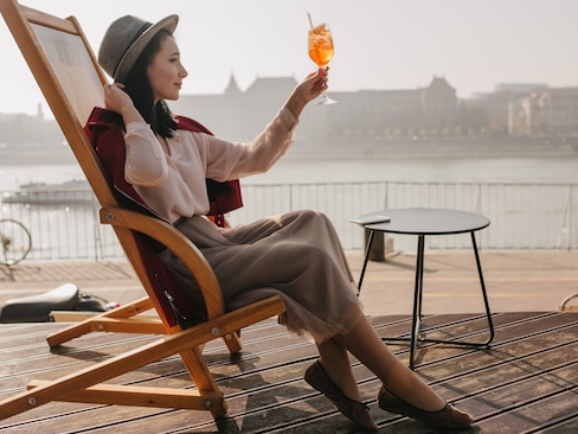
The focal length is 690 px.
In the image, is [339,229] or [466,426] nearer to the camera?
[466,426]

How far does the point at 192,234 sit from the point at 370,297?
4.26m

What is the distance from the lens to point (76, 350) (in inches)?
104

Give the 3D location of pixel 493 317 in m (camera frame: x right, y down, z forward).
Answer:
(0.85, 0.42, 2.85)

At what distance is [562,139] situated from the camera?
225 ft

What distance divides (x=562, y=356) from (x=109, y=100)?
5.56 feet

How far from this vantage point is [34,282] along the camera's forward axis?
25.5 ft

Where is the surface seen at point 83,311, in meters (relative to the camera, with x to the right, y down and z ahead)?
(-1.29, 0.59, 4.37)

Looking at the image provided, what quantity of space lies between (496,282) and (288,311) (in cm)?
529

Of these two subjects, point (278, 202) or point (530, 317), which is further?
point (278, 202)

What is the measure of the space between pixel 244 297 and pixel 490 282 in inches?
207

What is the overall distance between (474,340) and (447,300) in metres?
3.37

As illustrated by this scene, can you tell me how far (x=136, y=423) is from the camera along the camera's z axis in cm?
196

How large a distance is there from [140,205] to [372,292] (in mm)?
4602

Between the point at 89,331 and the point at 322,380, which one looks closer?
the point at 322,380

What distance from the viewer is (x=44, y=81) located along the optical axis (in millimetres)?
1813

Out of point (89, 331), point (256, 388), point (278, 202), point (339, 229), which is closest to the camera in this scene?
point (256, 388)

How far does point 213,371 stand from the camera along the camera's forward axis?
2349 mm

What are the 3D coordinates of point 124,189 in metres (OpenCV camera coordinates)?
(-0.42, -0.07, 1.80)

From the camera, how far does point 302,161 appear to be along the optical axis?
52.4 m

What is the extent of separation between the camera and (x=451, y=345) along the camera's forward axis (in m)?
2.50

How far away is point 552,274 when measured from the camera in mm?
7071

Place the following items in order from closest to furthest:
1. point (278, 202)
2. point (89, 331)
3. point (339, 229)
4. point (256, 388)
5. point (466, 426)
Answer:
point (466, 426) → point (256, 388) → point (89, 331) → point (339, 229) → point (278, 202)
